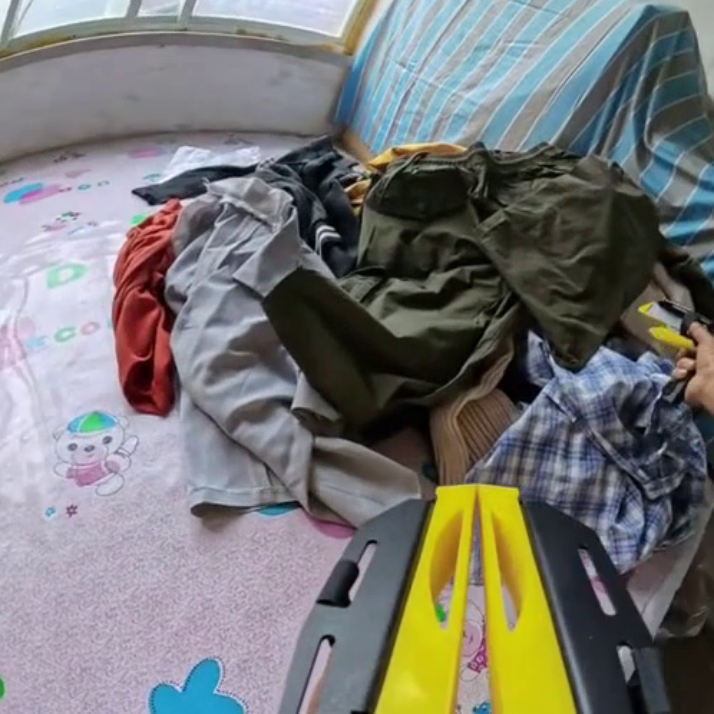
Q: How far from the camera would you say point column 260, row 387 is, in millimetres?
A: It's 632 millimetres away.
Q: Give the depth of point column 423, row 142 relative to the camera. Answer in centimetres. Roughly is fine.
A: 170 centimetres or so.
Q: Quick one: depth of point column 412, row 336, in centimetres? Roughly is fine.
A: Somewhere near 64 centimetres.
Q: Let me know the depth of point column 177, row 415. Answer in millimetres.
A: Close to 657 millimetres.
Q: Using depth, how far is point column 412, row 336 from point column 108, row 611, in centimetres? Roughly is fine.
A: About 57 centimetres, straight-line.
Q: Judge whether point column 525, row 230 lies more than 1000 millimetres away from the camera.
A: No
